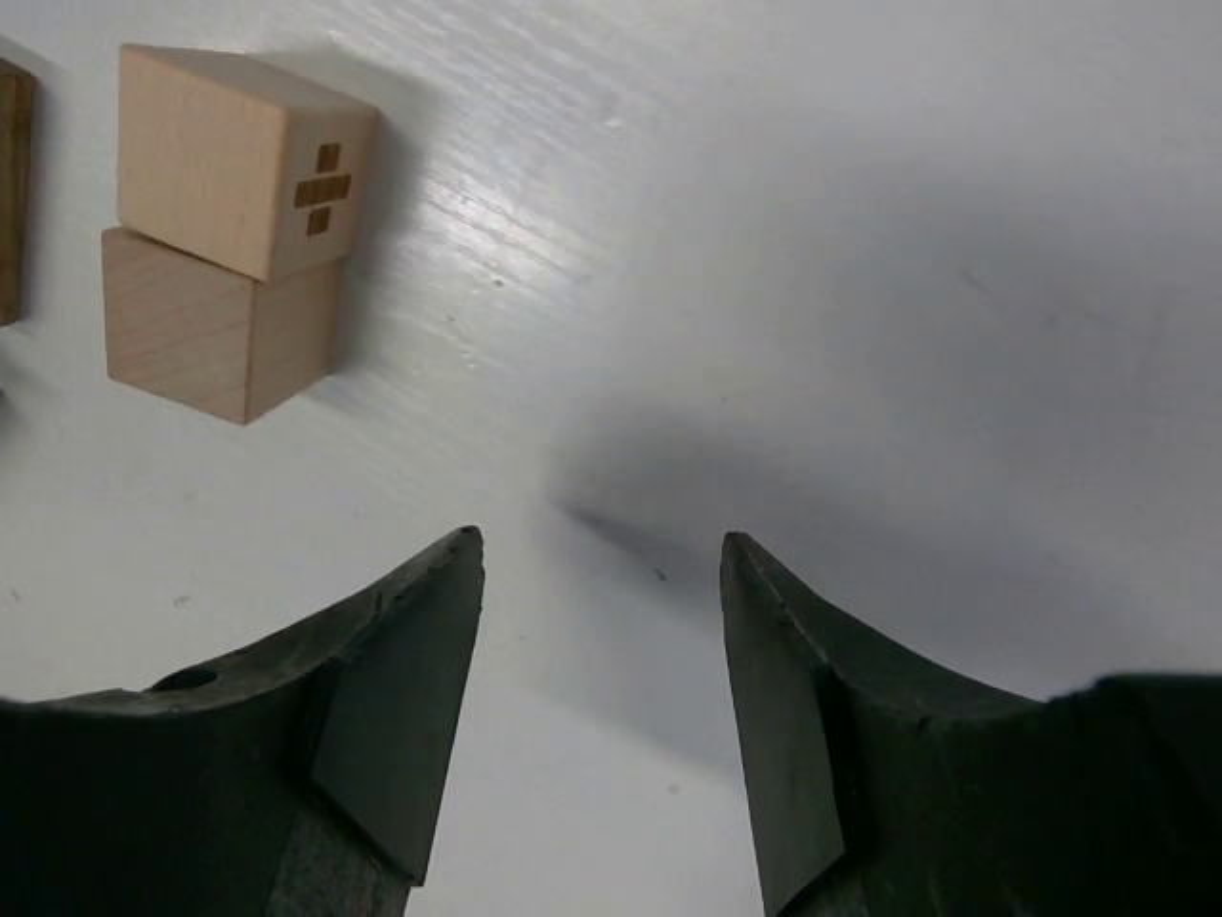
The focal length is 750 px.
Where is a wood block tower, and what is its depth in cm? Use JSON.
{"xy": [243, 157], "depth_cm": 12.1}
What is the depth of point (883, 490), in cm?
15.6
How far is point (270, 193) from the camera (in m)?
0.123
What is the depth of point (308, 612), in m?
0.202
